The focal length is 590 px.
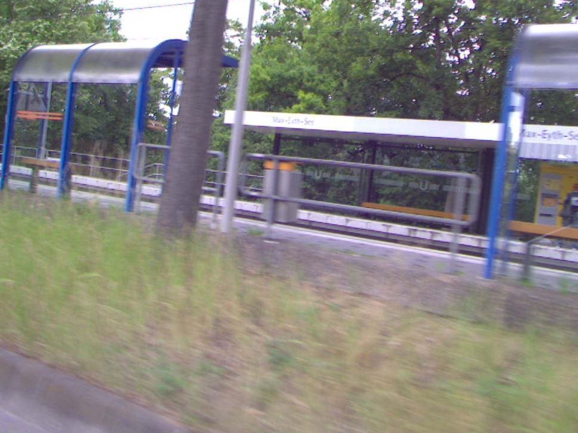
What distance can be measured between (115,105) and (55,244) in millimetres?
33933

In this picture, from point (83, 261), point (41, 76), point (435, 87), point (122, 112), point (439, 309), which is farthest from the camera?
point (122, 112)

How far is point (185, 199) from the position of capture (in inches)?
215

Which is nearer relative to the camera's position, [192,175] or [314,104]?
[192,175]

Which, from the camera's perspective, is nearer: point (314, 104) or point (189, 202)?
point (189, 202)

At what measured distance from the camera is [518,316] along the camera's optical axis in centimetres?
489

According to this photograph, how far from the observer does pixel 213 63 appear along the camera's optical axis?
5.43 m

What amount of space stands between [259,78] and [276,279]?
20.9 meters

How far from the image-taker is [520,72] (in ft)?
17.5

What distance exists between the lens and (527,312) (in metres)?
4.85

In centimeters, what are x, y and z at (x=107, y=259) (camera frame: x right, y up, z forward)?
(-133, -31, 437)

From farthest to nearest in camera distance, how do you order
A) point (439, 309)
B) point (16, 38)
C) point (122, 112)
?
point (122, 112)
point (16, 38)
point (439, 309)

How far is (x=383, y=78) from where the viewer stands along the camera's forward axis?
22080 mm

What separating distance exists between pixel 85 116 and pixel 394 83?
19.7 metres

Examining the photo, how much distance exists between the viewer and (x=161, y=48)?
8065mm

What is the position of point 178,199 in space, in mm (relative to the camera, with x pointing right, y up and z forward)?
(-1024, 158, 5453)

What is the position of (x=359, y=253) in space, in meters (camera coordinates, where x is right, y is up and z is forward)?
(0.75, -0.37, 6.18)

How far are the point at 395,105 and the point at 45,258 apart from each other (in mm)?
23284

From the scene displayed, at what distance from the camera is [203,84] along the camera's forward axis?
5404mm

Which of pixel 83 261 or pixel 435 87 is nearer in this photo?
pixel 83 261

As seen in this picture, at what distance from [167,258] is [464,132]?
1132cm

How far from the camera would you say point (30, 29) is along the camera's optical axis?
33805mm

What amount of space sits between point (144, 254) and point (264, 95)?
2105 centimetres
